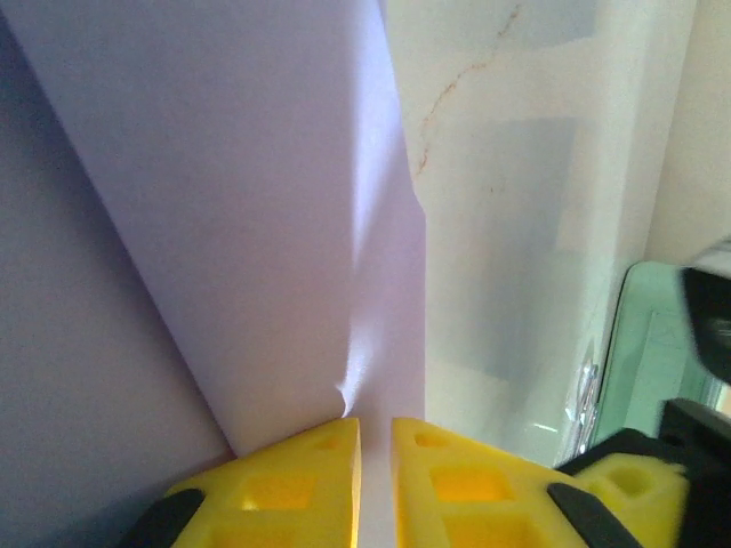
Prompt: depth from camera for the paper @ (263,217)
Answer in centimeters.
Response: 7.1

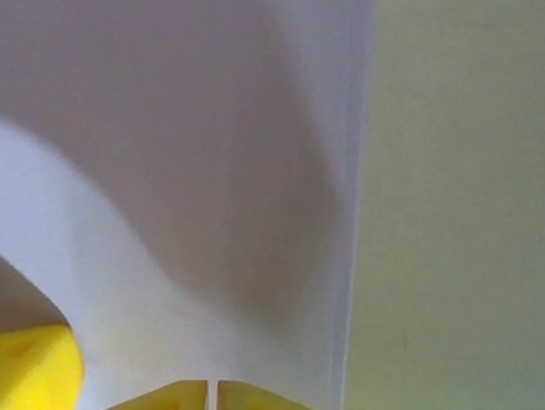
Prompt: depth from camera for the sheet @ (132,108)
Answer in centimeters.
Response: 8.3

